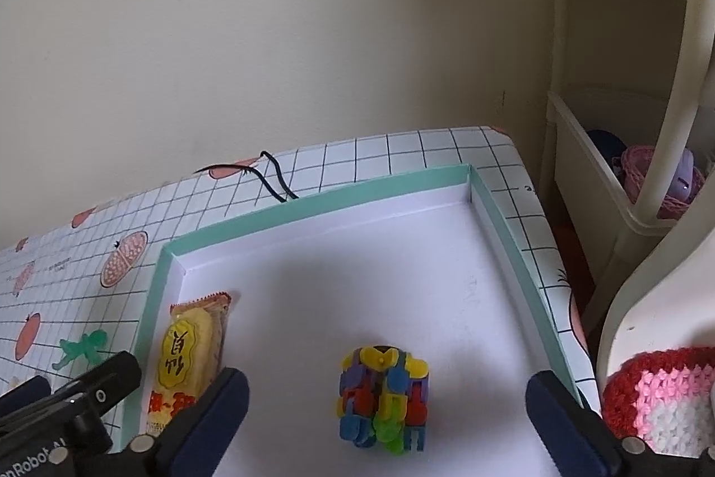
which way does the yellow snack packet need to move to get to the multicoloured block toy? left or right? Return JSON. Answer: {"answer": "right"}
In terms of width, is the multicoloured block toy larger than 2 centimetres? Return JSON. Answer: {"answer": true}
